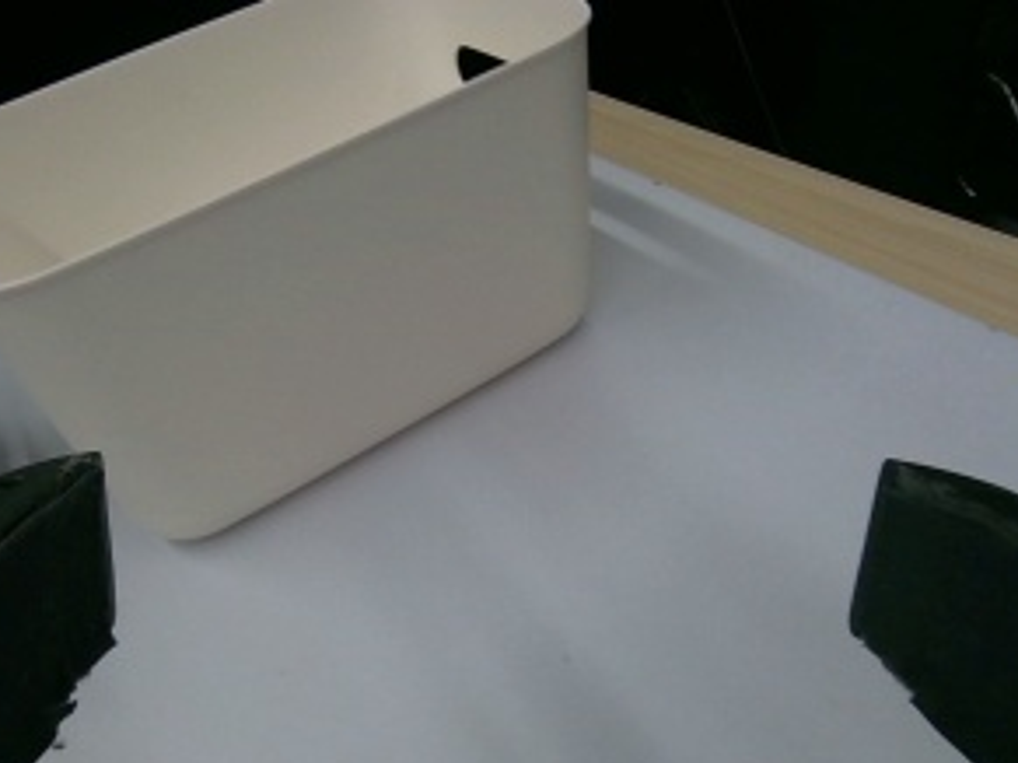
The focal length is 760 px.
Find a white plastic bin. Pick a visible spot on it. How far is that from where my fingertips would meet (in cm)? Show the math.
Where the fingertips would meet: at (464, 478), depth ~ 11.2 cm
White plastic bin: at (253, 236), depth ~ 25.0 cm
Forward = object depth - fingertip depth = 25.0 - 11.2 = 13.8 cm
Right of the fingertips ~ -5.8 cm
Down from the fingertips ~ -7.0 cm
Total distance = sqrt(forward**2 + right**2 + down**2) = sqrt(13.8**2 + (-5.8)**2 + (-7.0)**2) = 16.5 cm
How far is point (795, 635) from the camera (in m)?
0.25
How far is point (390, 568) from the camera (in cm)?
30.2
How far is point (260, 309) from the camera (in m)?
0.27
